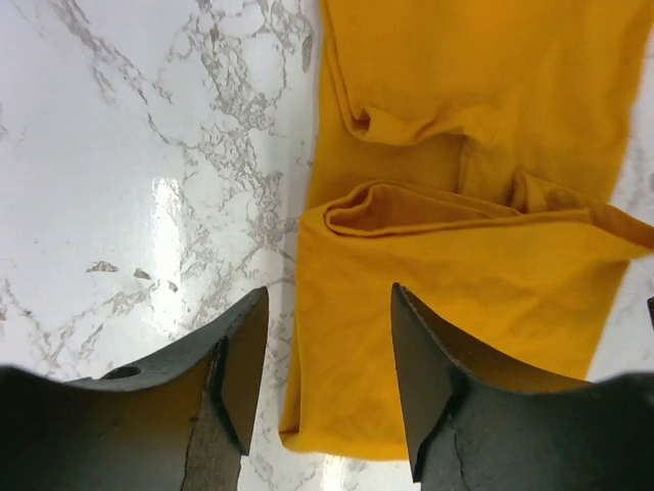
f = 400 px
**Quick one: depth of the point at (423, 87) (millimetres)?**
approx. 213 millimetres

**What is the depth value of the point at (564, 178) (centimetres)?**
approx. 24.4 centimetres

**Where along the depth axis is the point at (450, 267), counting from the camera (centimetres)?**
approx. 23.6 centimetres

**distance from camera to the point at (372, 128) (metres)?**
approx. 0.207 metres

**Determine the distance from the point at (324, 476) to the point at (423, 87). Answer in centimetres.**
approx. 26.1 centimetres

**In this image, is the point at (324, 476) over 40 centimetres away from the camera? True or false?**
false

